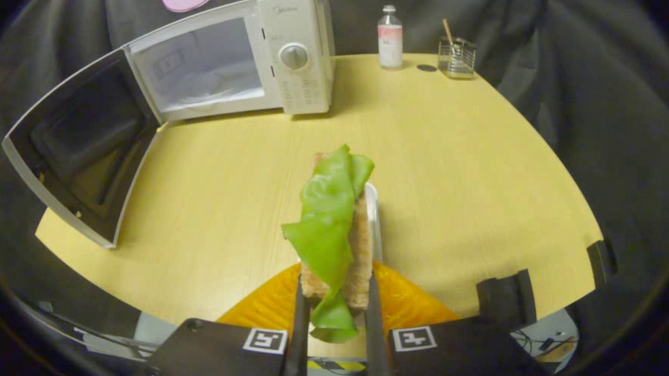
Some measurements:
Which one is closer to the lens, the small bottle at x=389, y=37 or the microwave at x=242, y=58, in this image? Should be the microwave.
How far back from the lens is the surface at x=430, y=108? Maybe 424 mm.
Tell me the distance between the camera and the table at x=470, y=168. 320 mm, roughly.
